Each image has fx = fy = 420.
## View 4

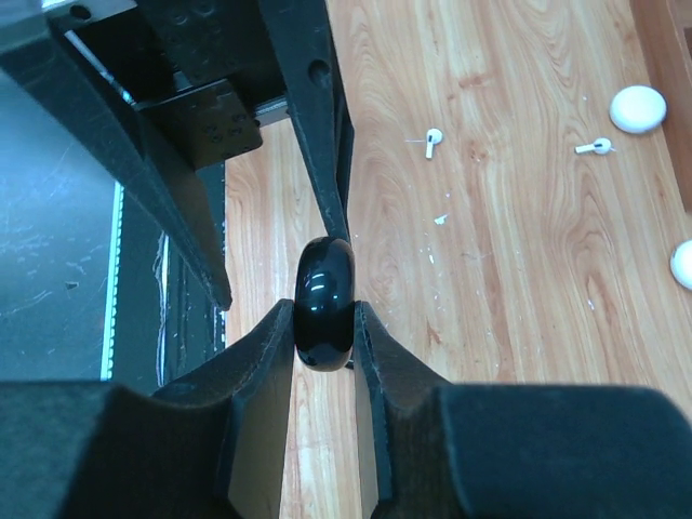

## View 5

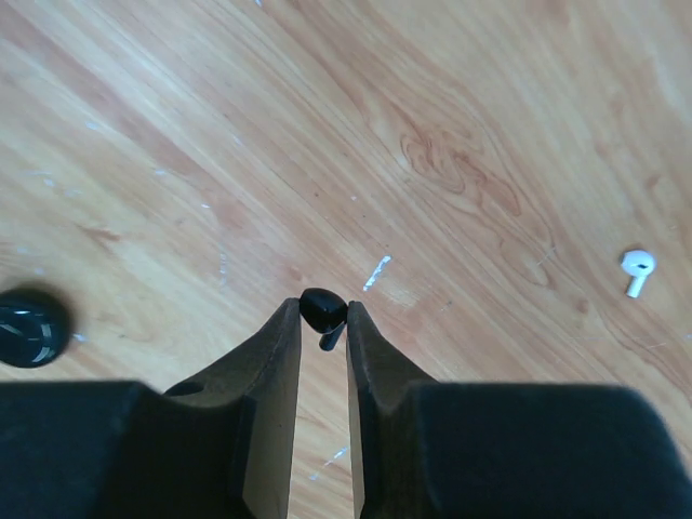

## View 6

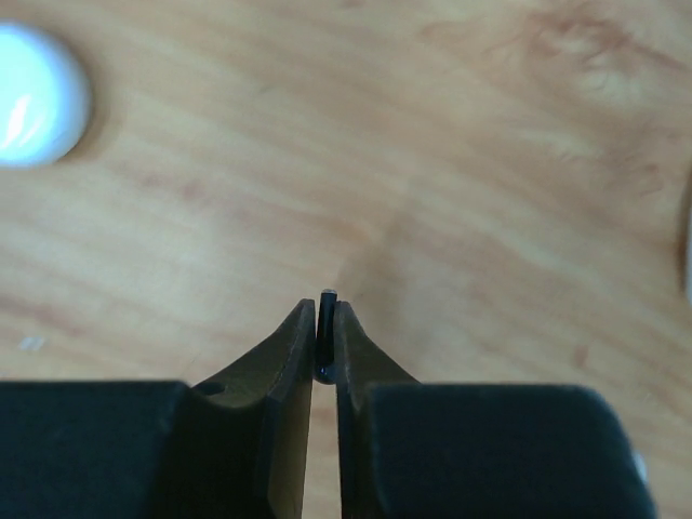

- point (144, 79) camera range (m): 0.162
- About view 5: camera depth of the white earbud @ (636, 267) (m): 0.252
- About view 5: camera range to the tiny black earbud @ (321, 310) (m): 0.140
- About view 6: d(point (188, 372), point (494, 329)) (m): 0.132
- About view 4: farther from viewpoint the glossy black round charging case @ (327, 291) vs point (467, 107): point (467, 107)
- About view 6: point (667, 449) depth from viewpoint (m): 0.180
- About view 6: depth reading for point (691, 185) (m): 0.161
